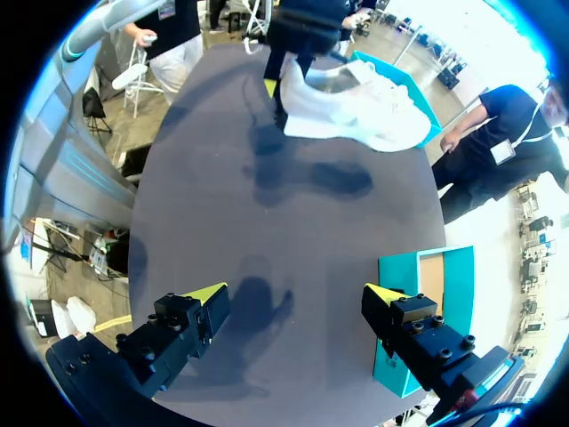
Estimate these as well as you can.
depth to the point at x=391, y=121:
0.234 m.
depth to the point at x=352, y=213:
0.462 m.
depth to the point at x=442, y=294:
0.456 m.
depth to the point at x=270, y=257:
0.398 m.
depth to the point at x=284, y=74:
0.209 m.
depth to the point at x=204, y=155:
0.423 m.
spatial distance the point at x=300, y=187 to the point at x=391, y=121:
0.267 m.
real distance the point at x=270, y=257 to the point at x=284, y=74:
0.349 m.
